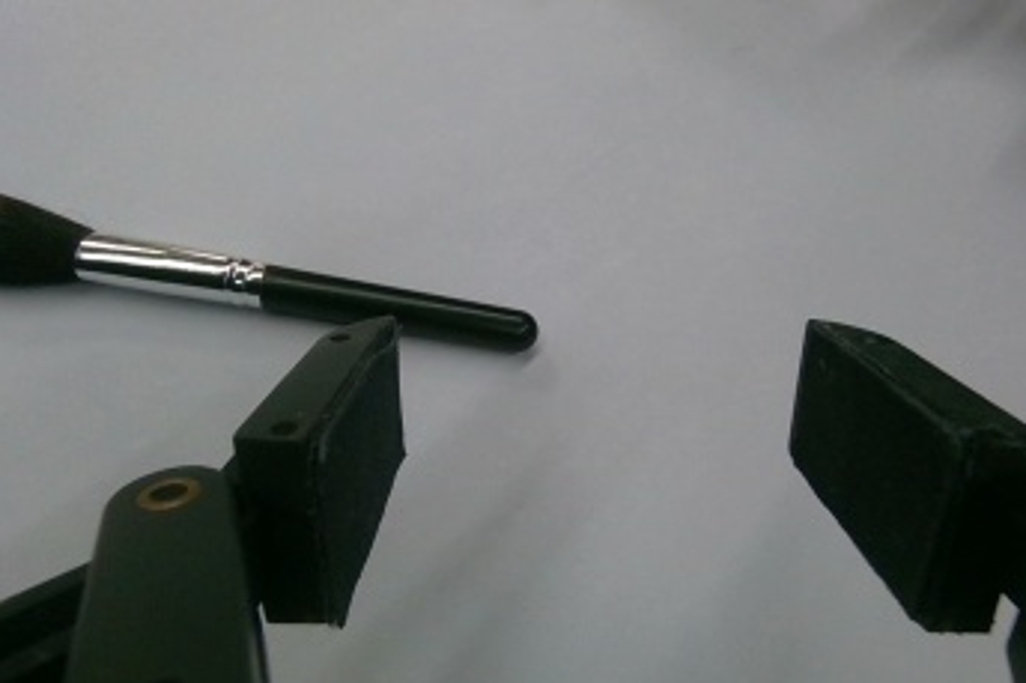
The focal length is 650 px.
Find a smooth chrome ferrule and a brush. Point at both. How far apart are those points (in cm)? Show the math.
Smooth chrome ferrule: at (168, 269), depth: about 17.2 cm
Brush: at (31, 246), depth: about 16.7 cm
Offset across the image: about 3.3 cm
Depth offset = 17.2 - 16.7 = 0.5 cm
Straight-line distance = sqrt(offset across the image^2 + depth offset^2) = sqrt(3.3^2 + 0.5^2) = 3.3 cm
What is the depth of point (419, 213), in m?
0.212
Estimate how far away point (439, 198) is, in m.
0.217
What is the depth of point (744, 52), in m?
0.299
